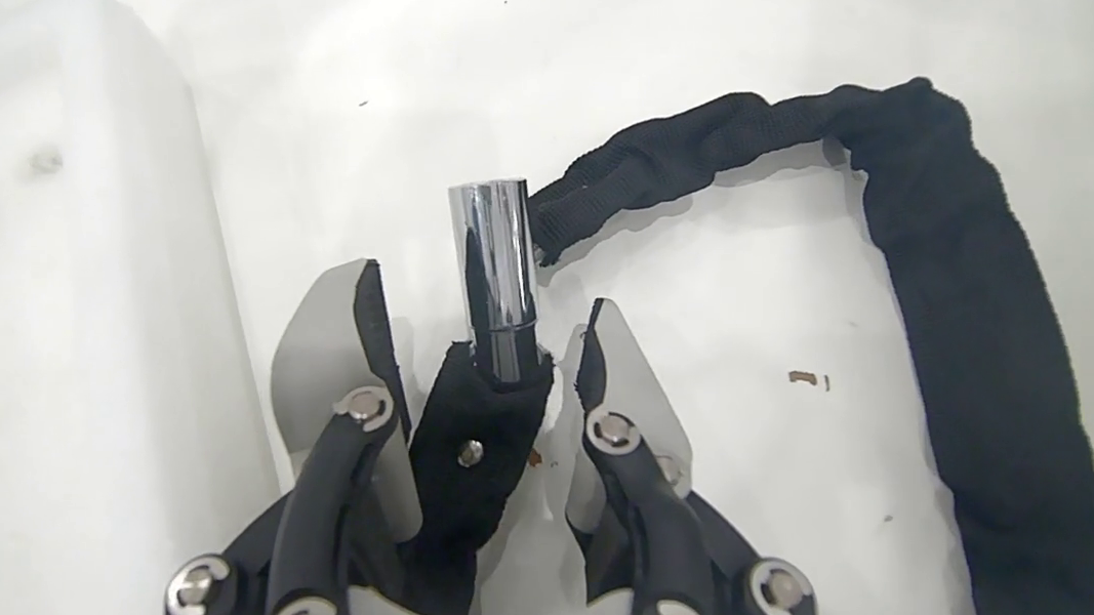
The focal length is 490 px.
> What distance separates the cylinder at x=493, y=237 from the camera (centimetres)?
12 centimetres
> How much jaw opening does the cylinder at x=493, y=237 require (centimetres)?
2 centimetres
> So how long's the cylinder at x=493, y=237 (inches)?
2 inches
